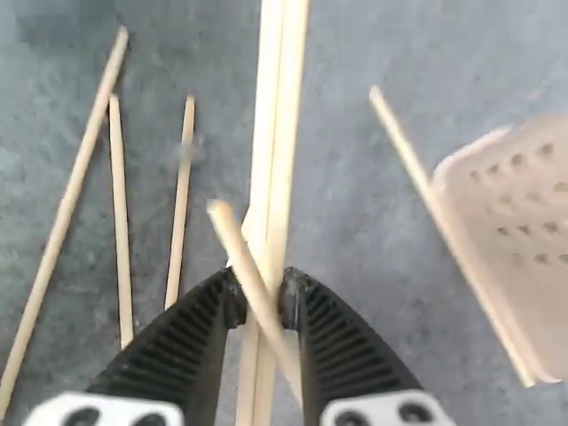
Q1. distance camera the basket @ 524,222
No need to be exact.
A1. Approx. 18 cm

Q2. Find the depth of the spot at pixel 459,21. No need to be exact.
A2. Approx. 25 cm

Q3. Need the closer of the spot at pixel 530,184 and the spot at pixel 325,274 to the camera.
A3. The spot at pixel 530,184

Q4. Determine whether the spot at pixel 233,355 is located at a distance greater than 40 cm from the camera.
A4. No

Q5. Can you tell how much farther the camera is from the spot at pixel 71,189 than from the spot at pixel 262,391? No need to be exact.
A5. Approx. 6 cm

